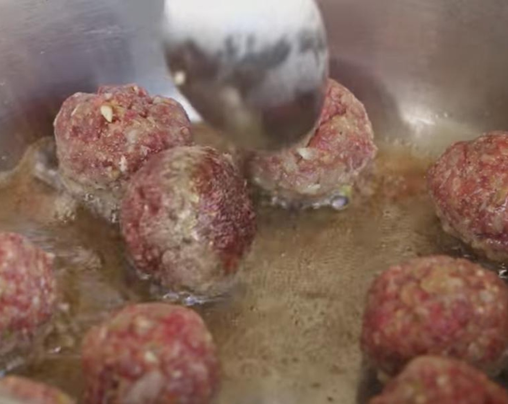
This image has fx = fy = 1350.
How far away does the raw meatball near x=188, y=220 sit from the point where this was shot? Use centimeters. 35.1 centimeters
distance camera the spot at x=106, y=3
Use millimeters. 421 millimeters
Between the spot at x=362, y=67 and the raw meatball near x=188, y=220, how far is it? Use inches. 4.3 inches
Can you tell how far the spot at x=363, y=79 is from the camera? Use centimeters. 43.3 centimeters
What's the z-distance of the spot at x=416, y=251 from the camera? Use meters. 0.387 meters
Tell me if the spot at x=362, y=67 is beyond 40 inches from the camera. No
